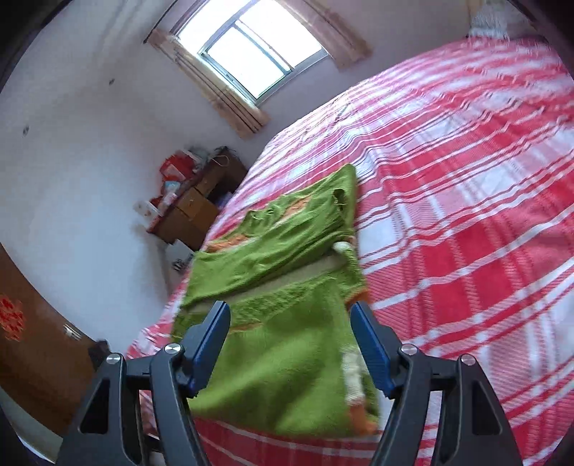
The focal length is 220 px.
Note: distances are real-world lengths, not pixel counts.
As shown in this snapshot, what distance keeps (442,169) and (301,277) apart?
223 mm

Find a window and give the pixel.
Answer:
[258,54]

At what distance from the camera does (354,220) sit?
0.27 meters

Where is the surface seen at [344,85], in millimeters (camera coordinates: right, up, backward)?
(518, 1519, -1623)

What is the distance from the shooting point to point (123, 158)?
1.77 metres

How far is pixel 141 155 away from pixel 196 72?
111.2 cm

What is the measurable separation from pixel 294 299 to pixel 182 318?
290mm

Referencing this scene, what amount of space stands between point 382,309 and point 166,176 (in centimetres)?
254.0

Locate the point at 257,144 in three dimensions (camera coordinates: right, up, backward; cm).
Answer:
(-35.9, 114.0, -226.2)

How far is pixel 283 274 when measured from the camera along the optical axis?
0.934ft

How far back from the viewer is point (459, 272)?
0.439ft

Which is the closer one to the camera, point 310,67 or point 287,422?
point 287,422

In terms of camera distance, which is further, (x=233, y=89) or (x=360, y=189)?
(x=233, y=89)

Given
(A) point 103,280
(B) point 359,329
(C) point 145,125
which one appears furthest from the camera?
(C) point 145,125

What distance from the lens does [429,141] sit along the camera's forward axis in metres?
0.26

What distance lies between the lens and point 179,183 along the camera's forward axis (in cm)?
194.8

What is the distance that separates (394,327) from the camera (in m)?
0.15

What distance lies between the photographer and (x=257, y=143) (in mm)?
2254
